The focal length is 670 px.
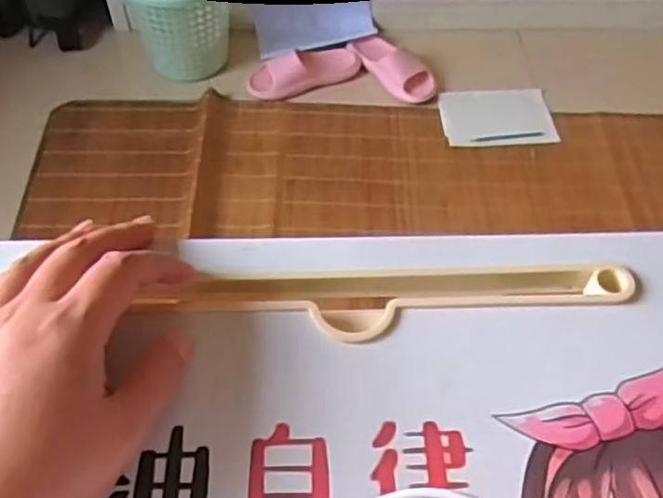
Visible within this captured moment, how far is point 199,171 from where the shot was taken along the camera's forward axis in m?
1.445

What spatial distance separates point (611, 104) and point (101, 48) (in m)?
1.431

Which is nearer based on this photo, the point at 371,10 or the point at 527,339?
the point at 527,339

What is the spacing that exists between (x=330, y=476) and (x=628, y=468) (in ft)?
0.436

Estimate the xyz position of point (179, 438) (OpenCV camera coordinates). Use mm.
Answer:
(-68, 85, 300)

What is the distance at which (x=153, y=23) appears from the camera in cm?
154.5

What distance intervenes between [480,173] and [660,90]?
2.496ft

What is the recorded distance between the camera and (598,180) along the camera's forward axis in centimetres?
149.0

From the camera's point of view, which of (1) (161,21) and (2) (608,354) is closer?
(2) (608,354)

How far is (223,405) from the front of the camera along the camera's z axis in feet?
1.019

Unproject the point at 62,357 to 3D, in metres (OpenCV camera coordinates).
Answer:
(-0.106, 0.043, 0.263)

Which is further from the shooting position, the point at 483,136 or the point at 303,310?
the point at 483,136

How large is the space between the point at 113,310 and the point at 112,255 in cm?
2.7

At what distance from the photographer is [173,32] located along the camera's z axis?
5.134 feet

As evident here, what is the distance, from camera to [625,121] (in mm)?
1603

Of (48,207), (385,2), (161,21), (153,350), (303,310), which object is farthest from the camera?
(385,2)

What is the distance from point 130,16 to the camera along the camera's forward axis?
5.813 feet

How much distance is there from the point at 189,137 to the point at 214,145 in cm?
5.8

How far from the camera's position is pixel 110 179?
144.4cm

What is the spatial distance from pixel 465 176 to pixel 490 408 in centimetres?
123.0

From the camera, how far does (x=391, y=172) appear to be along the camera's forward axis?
4.935ft

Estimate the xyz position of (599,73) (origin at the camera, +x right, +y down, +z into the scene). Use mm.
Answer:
(761, -499, 1890)

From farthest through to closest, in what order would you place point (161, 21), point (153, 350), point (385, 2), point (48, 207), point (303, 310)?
1. point (385, 2)
2. point (161, 21)
3. point (48, 207)
4. point (303, 310)
5. point (153, 350)
